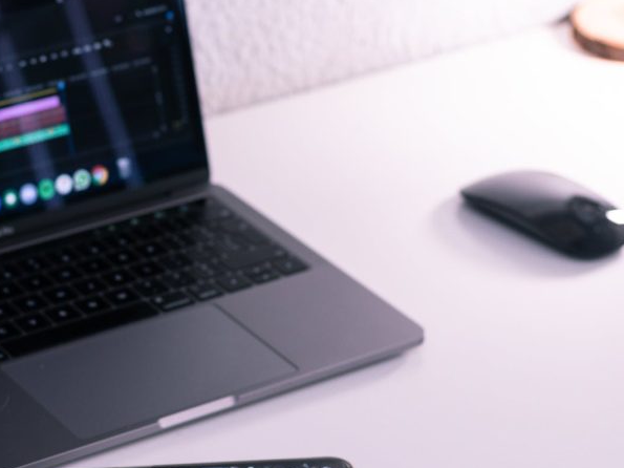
Prompt: Can u tell how long the laptop key at (79, 328) is
[A] 4.0 centimeters [B] 8.5 centimeters [C] 1.9 centimeters [D] 18.1 centimeters
Response: B

Prompt: Length of the straight line joining the laptop keyboard at (45, 294) and the laptop key at (79, 328)?
[A] 2.9 centimeters [B] 4.1 centimeters
Response: B

